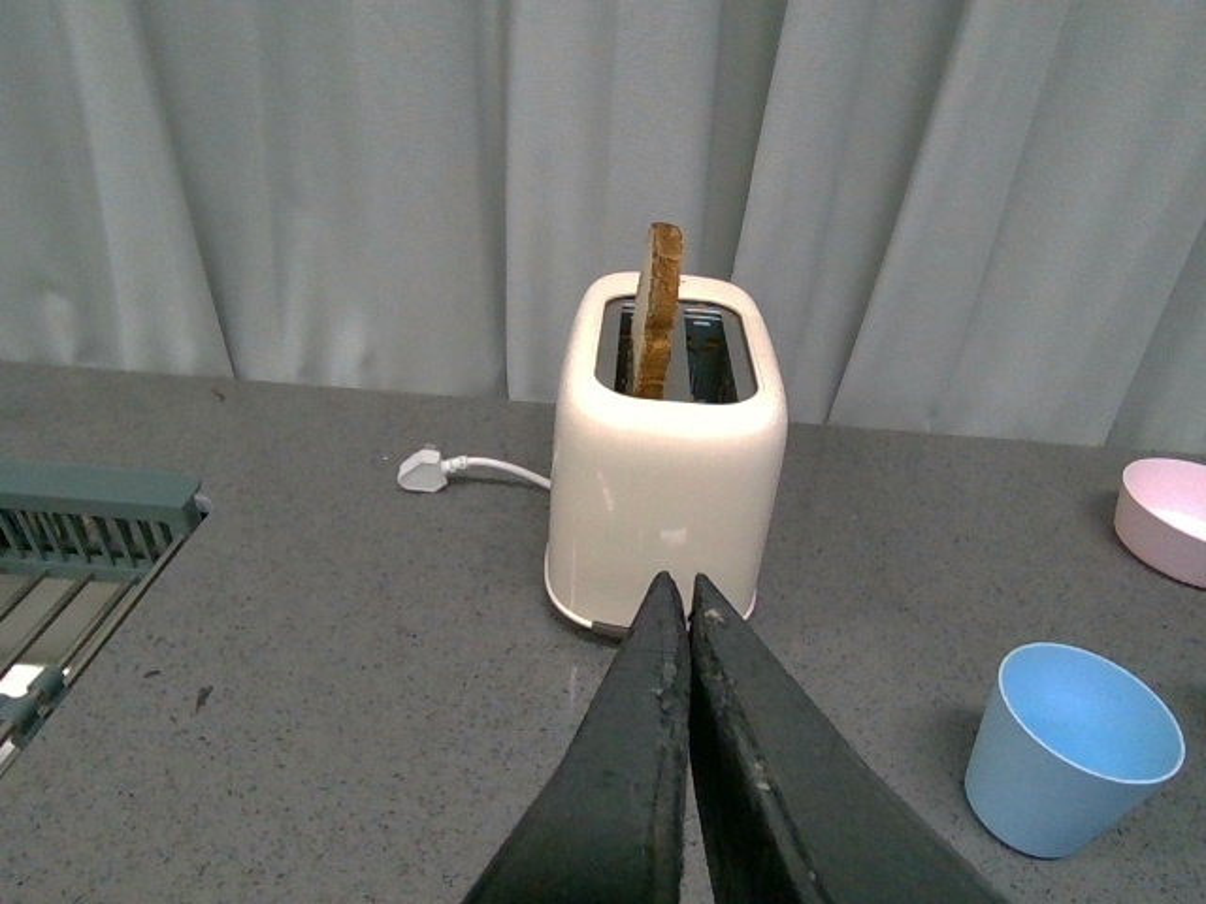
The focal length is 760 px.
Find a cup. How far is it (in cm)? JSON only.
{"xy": [1078, 742], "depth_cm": 36.7}
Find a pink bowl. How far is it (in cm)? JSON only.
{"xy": [1165, 526], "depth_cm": 53.5}
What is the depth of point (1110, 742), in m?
0.35
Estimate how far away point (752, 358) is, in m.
0.45
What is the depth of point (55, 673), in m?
0.44
